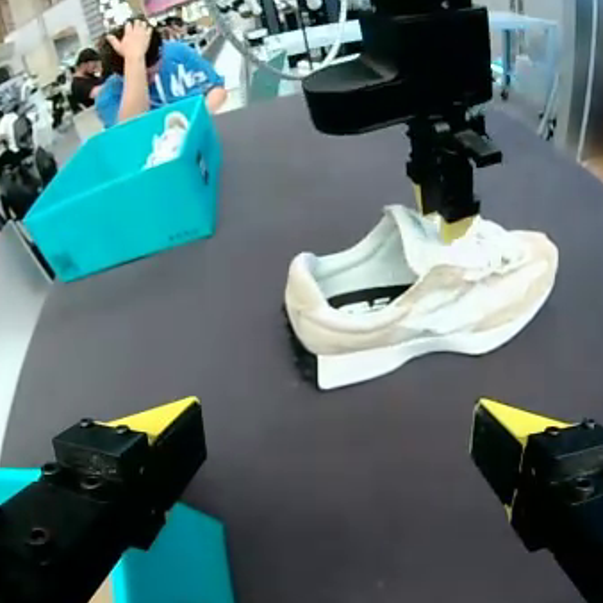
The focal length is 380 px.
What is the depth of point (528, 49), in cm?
246.9
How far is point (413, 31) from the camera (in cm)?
17.1
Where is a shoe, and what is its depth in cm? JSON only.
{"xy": [416, 300], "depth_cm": 29.2}
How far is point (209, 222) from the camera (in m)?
0.551
